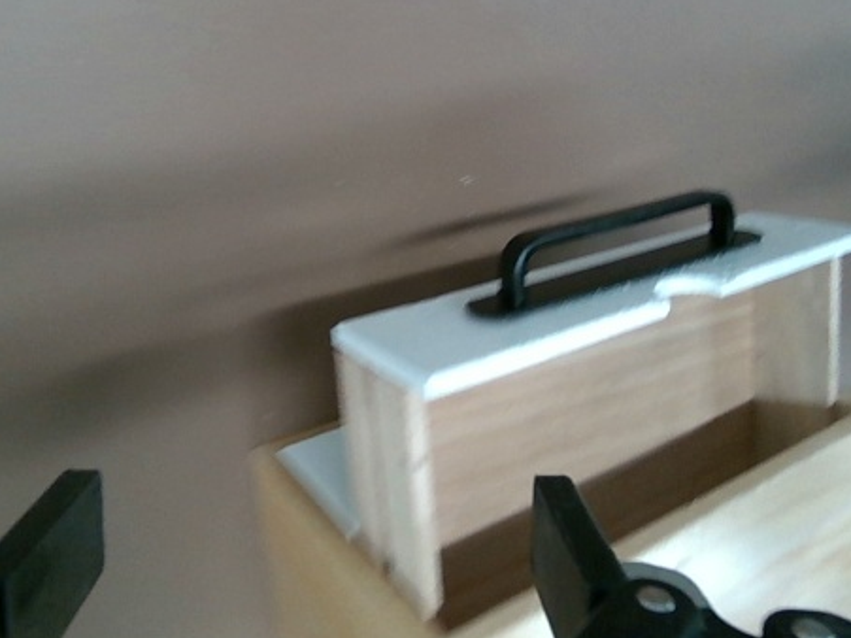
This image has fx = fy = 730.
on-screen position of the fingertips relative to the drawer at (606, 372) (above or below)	below
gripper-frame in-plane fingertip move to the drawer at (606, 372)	right by 15.9 centimetres, down by 6.3 centimetres
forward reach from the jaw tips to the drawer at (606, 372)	28.4 centimetres
